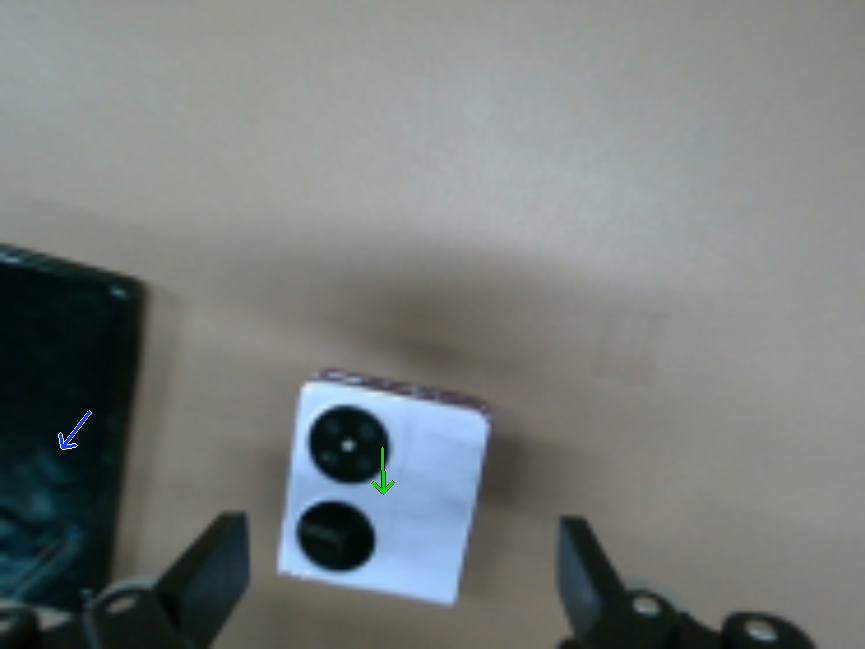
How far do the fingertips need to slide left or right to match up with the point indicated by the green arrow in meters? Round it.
0.01 m to the left.
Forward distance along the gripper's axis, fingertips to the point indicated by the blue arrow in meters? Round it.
0.05 m.
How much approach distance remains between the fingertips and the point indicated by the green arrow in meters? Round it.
0.03 m.
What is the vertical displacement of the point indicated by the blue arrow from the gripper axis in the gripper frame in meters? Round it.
0.01 m up.
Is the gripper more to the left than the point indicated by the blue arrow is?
No.
